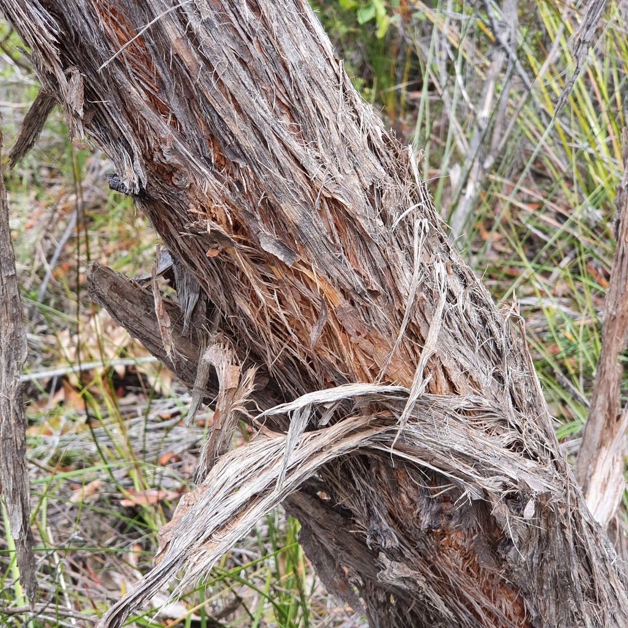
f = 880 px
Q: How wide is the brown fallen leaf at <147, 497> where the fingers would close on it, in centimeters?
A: approximately 2.5 centimeters
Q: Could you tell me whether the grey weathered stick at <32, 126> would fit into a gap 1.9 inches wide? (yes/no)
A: yes
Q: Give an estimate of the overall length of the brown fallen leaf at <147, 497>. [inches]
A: approximately 4.0 inches
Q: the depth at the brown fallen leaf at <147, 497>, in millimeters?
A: approximately 1503 millimeters
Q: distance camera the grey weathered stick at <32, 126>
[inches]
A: approximately 36.4 inches
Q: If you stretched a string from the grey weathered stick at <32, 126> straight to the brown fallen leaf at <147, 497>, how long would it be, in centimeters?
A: approximately 77.1 centimeters
